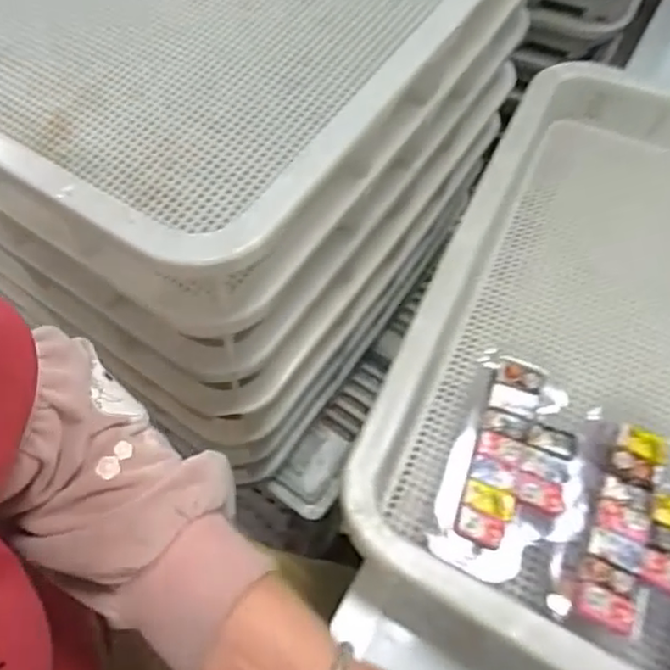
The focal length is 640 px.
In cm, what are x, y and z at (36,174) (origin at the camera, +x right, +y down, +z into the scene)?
(-17.0, -9.2, 33.1)

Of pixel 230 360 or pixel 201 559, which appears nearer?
pixel 201 559

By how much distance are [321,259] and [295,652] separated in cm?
25.3

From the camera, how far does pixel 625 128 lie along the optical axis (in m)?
0.628

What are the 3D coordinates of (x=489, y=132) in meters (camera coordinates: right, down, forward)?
(0.153, -0.214, 0.687)

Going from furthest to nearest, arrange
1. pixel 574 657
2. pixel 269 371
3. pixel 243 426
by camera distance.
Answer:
1. pixel 243 426
2. pixel 269 371
3. pixel 574 657

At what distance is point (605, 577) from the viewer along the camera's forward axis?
0.392 m

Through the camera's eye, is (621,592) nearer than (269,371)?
Yes

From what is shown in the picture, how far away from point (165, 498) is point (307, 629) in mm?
82

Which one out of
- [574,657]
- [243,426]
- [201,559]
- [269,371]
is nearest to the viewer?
[201,559]

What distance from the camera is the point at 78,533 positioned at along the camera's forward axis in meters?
0.296

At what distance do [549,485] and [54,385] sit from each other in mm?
291

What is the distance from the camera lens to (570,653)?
0.381 metres

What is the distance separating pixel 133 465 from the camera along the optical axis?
12.43 inches

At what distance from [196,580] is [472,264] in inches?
12.49

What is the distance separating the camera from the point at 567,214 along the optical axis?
2.121 feet

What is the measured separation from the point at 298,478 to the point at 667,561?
0.375 m

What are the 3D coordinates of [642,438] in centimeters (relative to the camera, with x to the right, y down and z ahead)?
(17.7, 5.9, 43.3)

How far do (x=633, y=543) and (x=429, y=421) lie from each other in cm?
13.4

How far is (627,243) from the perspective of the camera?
2.106 ft

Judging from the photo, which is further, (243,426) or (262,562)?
(243,426)

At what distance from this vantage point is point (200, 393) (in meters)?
0.470

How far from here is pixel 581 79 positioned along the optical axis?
0.606m
